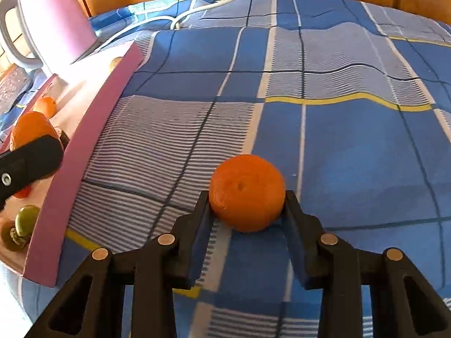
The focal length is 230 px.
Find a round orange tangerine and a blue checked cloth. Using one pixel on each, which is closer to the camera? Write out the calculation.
Round orange tangerine: at (246, 188), depth ≈ 9.9 cm
Blue checked cloth: at (403, 132), depth ≈ 14.8 cm
Compare the depths: 9.9 < 14.8
Closer: round orange tangerine
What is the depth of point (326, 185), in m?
0.131
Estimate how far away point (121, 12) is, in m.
0.423
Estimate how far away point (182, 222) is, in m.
0.090
